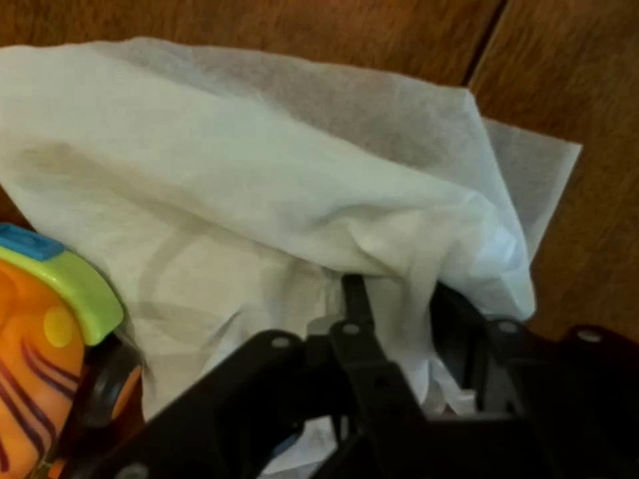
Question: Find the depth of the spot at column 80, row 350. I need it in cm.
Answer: about 15.3cm

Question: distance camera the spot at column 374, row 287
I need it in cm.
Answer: about 16.2cm

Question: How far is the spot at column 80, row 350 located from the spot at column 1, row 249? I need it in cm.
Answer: about 4.0cm

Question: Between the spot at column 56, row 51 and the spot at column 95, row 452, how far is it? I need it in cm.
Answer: about 14.3cm

